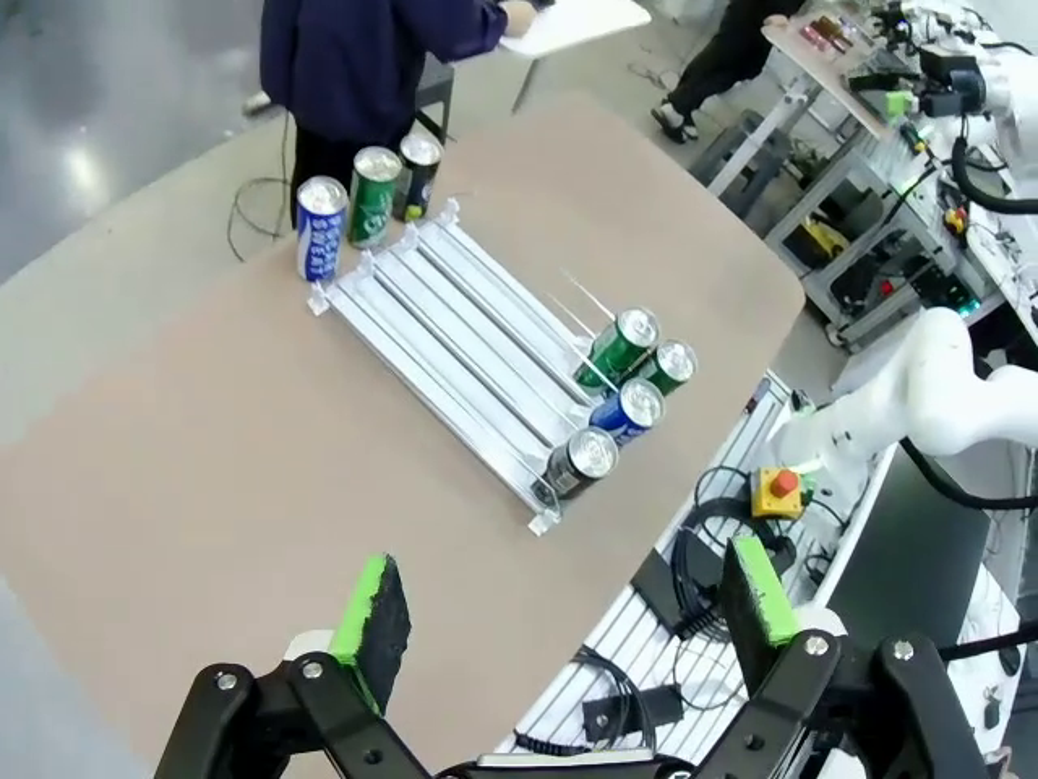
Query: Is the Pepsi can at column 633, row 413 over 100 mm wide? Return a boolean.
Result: False
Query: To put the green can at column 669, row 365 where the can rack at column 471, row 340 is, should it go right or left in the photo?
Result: left
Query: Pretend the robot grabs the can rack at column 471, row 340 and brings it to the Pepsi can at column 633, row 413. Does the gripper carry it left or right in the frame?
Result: right
